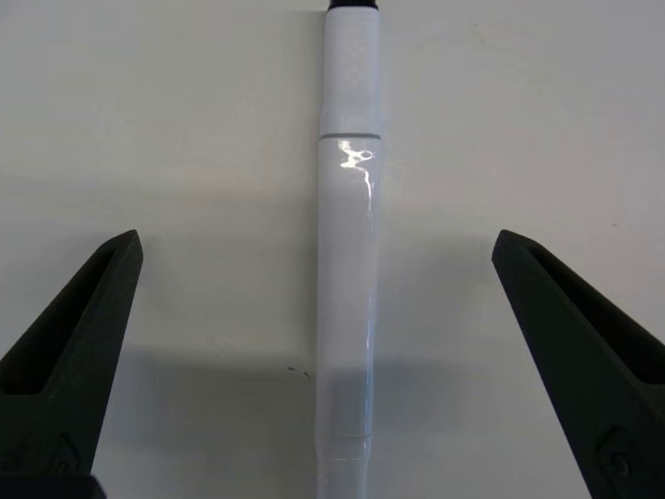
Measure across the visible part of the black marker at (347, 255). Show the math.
Real size: about 1.7 cm
Opposite edges: (317, 255), (378, 255)
Size in pixels = 378 - 317 = 61 px
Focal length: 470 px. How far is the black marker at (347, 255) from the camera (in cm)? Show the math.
Distance from the camera = focal length * real size / size in pixels = 470 * 1.7 / 61 = 13.1 cm
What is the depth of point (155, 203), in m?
0.134
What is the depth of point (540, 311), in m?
0.100
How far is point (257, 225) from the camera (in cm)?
13.6
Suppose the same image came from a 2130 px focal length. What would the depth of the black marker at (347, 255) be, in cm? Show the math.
Distance from the camera = focal length * real size / size in pixels = 2130 * 1.7 / 61 = 59.4 cm
